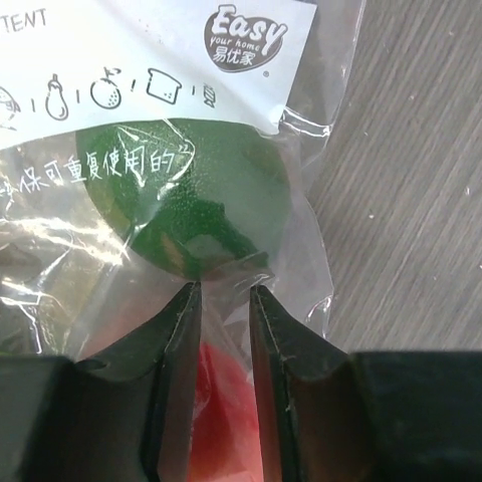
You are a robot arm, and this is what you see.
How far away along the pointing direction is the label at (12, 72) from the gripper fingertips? approx. 0.032 m
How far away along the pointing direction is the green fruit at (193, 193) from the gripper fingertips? approx. 0.011 m
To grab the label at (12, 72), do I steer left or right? left
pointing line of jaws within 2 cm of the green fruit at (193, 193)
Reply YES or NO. NO
